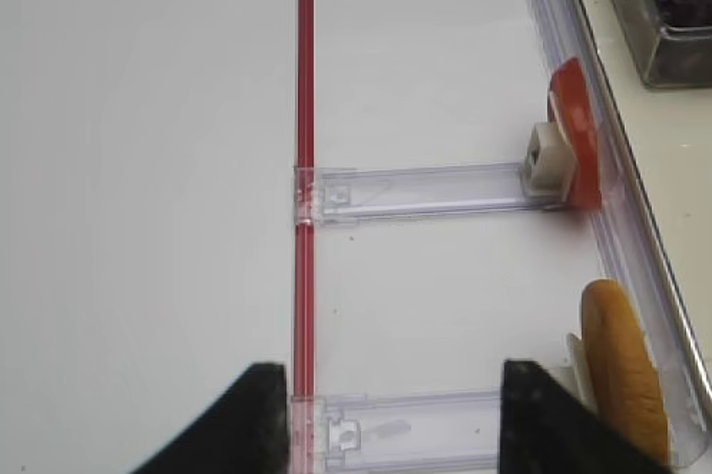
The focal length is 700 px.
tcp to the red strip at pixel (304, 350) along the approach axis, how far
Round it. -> Around 21 cm to go.
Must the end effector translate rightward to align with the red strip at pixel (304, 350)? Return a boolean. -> False
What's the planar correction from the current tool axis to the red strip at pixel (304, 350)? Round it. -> It's 4 cm to the left and 11 cm down in the gripper's frame.
